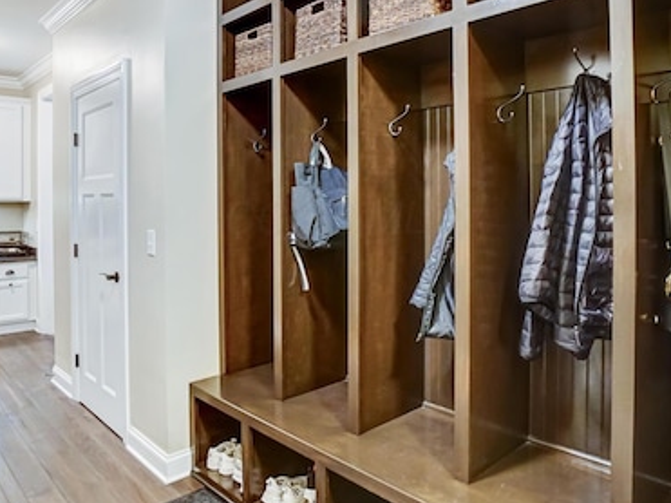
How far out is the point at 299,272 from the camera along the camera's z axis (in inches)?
98.3

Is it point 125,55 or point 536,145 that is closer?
point 536,145

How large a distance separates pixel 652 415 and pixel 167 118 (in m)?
2.28

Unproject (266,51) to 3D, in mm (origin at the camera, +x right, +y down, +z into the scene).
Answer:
(-319, -934, 2495)

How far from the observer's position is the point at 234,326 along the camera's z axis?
9.38 ft

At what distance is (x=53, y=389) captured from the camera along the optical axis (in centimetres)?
396

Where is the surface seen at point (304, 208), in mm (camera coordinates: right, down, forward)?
(-133, -189, 2366)

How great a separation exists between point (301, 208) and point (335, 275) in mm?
465

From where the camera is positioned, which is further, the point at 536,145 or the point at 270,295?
the point at 270,295

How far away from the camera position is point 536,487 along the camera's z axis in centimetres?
176

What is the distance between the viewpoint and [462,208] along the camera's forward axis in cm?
174

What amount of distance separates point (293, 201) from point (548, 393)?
127 cm

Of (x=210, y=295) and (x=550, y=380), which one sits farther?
(x=210, y=295)

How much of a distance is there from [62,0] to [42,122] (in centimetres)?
248

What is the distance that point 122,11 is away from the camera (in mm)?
2975

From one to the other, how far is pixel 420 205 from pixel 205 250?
1147 mm

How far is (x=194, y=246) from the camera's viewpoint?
274 cm

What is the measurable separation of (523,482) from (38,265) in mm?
5299

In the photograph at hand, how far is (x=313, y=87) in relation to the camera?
2.50m

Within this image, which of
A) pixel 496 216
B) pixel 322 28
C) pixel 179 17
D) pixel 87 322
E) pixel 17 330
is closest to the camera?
pixel 496 216

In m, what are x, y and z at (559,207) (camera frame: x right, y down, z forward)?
(0.69, -0.14, 1.65)

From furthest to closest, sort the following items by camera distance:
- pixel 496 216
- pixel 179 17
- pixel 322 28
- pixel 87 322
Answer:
pixel 87 322 → pixel 179 17 → pixel 322 28 → pixel 496 216

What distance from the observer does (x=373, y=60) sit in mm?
2060
